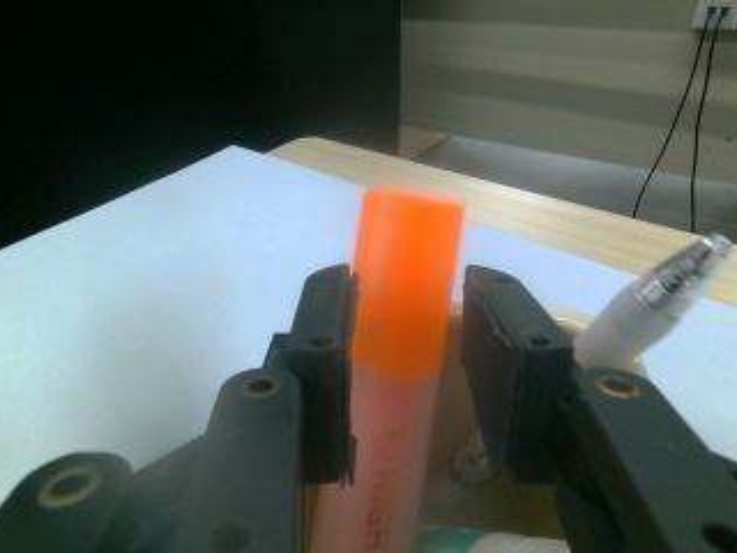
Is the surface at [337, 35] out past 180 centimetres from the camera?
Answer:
No
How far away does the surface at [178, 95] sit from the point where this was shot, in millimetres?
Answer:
825 millimetres
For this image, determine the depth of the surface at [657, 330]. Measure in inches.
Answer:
3.7 inches
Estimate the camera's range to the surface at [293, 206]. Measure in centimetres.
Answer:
40.9 centimetres
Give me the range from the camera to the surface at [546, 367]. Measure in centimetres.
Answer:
6.8 centimetres
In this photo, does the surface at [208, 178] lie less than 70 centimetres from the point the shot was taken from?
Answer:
Yes
